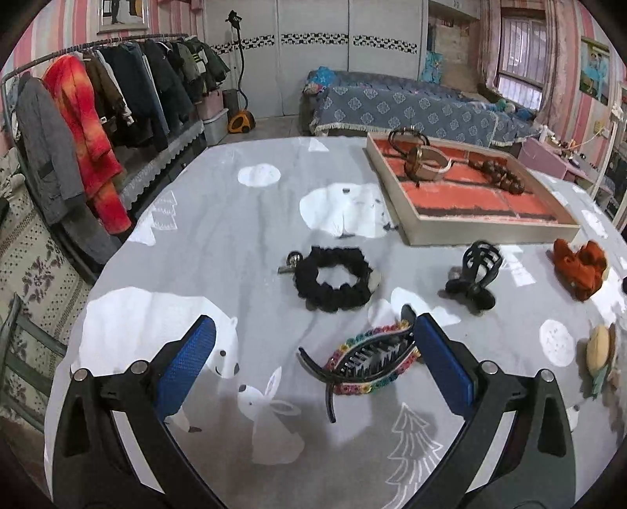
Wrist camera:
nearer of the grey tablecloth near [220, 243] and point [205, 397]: Point [205, 397]
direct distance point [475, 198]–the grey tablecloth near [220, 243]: 338 mm
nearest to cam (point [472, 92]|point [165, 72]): Point [165, 72]
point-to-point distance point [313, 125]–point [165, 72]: 1091 mm
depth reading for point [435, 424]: 110 mm
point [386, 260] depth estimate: 210 mm
